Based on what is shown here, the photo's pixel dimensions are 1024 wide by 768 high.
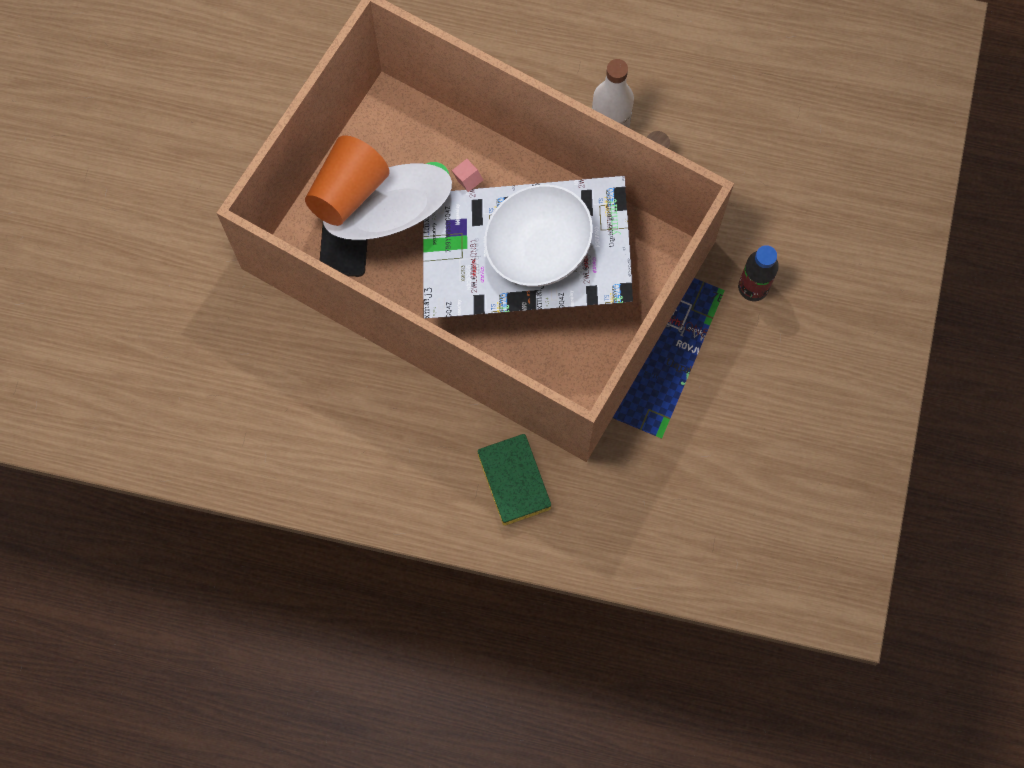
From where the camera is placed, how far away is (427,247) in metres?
2.369

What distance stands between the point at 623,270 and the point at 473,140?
0.379 m

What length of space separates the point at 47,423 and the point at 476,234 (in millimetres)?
691

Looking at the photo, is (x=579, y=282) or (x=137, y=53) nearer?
(x=579, y=282)

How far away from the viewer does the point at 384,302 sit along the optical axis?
2230 mm

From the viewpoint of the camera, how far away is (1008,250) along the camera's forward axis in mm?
3276

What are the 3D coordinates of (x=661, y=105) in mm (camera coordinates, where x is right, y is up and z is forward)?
(234, 435, 2556)

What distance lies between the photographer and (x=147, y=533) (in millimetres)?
3110

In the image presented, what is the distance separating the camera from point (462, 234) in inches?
93.38

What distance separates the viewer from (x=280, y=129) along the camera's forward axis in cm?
230.3

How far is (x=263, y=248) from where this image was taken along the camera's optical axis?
2301mm

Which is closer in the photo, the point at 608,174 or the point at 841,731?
the point at 608,174

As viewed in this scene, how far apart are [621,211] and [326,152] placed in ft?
1.599

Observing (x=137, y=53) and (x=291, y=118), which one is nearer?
(x=291, y=118)

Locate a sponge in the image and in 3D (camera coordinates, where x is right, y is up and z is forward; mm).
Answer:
(514, 479), at (4, -138, 2356)

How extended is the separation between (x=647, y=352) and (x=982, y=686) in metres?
1.108

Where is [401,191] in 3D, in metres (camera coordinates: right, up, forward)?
(-0.164, 0.286, 2.425)

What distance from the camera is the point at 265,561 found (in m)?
3.095

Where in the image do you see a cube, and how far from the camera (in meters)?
(467, 175), 2.381 meters
